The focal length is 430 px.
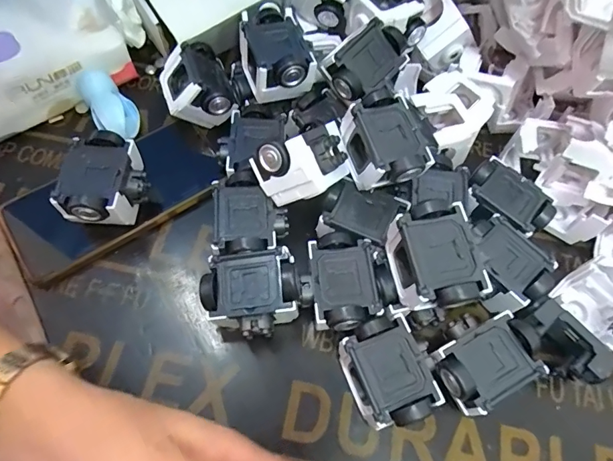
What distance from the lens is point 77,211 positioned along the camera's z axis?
27.7cm

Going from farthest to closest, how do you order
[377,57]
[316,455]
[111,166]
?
[377,57]
[111,166]
[316,455]

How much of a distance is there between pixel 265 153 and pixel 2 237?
0.207 m

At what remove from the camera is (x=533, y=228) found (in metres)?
0.302

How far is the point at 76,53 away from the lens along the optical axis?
1.119ft

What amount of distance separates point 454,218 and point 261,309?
5.13 inches

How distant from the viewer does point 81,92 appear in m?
0.362

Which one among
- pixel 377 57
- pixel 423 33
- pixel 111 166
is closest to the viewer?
pixel 111 166

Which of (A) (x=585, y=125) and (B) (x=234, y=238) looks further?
(A) (x=585, y=125)

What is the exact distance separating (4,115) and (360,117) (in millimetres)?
280

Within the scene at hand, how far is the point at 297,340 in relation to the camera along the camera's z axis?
299 mm

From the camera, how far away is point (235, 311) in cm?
26.6

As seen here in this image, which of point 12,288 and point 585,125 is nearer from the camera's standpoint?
point 12,288

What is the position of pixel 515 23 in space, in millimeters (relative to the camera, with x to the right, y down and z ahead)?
(166, -164, 338)

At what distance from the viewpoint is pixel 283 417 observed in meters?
0.276

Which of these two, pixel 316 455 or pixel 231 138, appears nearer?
pixel 316 455

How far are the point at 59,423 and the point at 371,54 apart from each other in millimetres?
301

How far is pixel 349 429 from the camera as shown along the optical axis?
27.6 centimetres

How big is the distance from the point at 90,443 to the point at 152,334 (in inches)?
4.52

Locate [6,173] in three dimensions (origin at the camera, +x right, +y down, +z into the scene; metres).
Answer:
(-0.244, -0.046, 0.345)

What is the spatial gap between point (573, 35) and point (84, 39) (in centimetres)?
37.6

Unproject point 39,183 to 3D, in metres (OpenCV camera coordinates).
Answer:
(-0.211, -0.037, 0.336)

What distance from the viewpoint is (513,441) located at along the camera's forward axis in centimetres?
27.7
